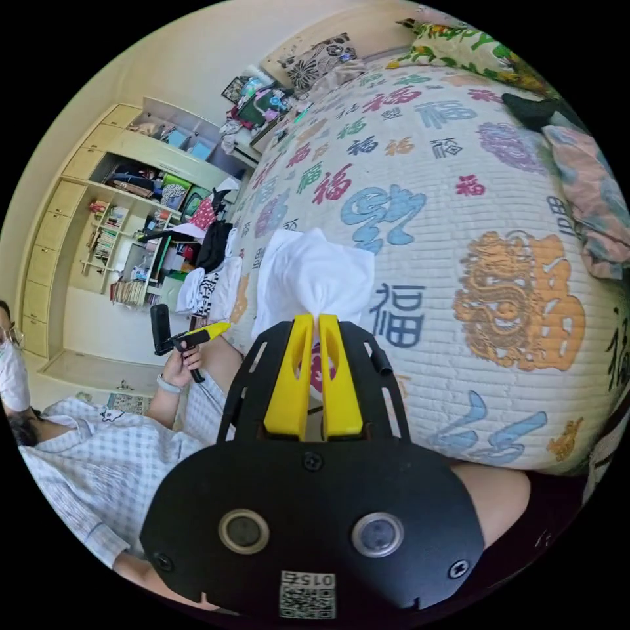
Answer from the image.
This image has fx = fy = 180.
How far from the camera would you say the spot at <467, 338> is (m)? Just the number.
0.154
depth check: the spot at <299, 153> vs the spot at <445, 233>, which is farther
spot at <299, 153>
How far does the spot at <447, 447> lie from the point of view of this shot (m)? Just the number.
0.145
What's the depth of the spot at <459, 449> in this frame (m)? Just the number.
0.136
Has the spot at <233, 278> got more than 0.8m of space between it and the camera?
no
